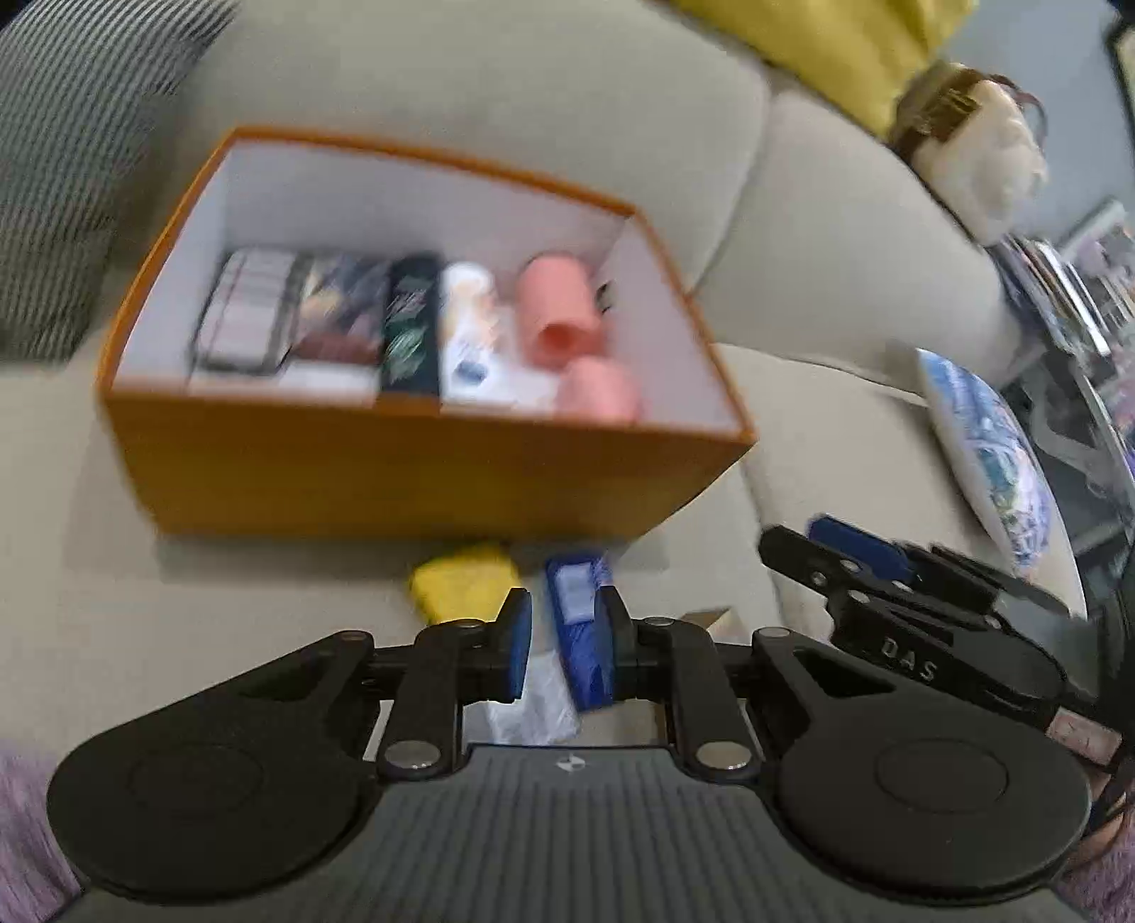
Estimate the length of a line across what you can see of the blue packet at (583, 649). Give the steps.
True size ≈ 8.9 cm
Edge pixels: (576, 554), (588, 712)
Apparent size = √((588 − 576)² + (712 − 554)²) = 158 px
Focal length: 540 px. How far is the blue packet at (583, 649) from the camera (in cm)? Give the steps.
Distance from the camera = focal length × true size / apparent size = 540 × 8.9 / 158 = 30.4 cm
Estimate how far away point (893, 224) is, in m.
0.517
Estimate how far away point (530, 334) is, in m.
0.360
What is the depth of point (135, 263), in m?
0.283
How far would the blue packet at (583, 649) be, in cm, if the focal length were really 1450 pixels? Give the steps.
Distance from the camera = focal length × true size / apparent size = 1450 × 8.9 / 158 = 81.7 cm
